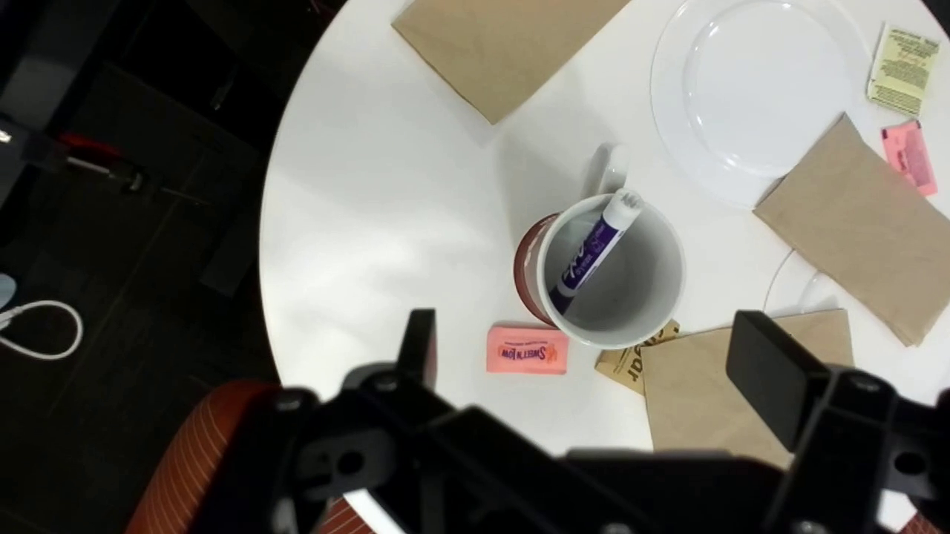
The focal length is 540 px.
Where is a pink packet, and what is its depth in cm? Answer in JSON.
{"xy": [528, 349], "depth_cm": 41.6}
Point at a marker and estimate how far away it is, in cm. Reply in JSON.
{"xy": [591, 254], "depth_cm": 33.7}
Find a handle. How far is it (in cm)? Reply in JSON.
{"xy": [614, 168], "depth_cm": 33.5}
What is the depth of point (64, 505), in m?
1.093
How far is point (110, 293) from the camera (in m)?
1.094
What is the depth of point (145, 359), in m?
1.101
